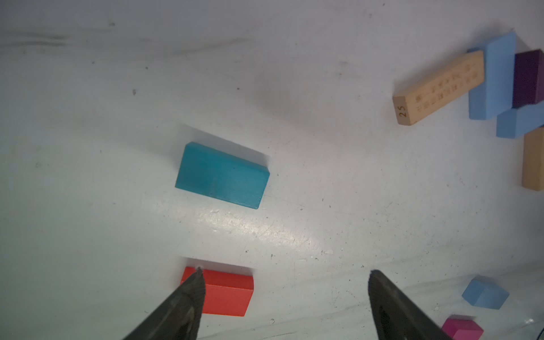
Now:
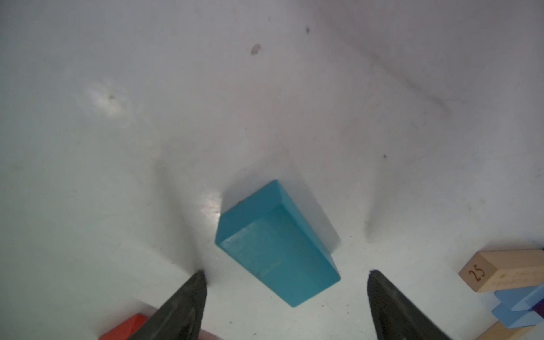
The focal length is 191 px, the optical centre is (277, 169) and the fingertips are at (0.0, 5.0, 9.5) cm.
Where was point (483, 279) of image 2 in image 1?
[406, 112]
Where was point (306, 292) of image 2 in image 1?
[255, 193]
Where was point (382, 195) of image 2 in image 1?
[261, 109]
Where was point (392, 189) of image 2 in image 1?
[264, 101]
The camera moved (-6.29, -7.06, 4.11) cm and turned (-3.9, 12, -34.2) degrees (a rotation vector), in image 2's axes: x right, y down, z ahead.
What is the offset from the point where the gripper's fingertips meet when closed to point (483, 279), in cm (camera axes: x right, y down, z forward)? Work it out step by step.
Match in image 1: (406, 112)
Lens distortion: small
With the camera's turn undone = (406, 112) rotated by (3.9, -12, 34.2) degrees = (369, 169)
Disparity in x = 369 - 483 = -114 px
Pixels from centre = 369 - 277 = 92 px
Depth = (focal length · move right - pixels from centre · move ahead) / disparity = (191 · (-6.29) - 92 · 4.11) / (-114) = (-1201.39 - 378.12) / (-114) = -1579.51 / (-114) = 13.9 cm
Right of the camera ≈ 15.0 cm
Down from the camera ≈ 7.5 cm
From the fingertips = (right, down, depth) - fingertips = (15.0, 7.5, 13.9) - (0.0, 5.0, 9.5) = (15.0, 2.5, 4.4) cm
Would the fingertips close on that exact spot? no
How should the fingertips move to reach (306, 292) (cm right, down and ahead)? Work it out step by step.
Match in image 1: (255, 193)
Lens distortion: small
With the camera's turn undone = (255, 193) rotated by (3.9, -12, 34.2) degrees = (209, 152)
Disparity in y = 152 - 292 = -140 px
Pixels from centre = 152 - 169 = -17 px
Depth = (focal length · move down - pixels from centre · move ahead) / disparity = (191 · (-7.06) - (-17) · 4.11) / (-140) = (-1348.46 - (-69.87)) / (-140) = -1278.59 / (-140) = 9.1 cm
Right of the camera ≈ 1.4 cm
Down from the camera ≈ 5.5 cm
From the fingertips = (right, down, depth) - fingertips = (1.4, 5.5, 9.1) - (0.0, 5.0, 9.5) = (1.4, 0.5, -0.4) cm
Would the fingertips close on that exact spot? yes
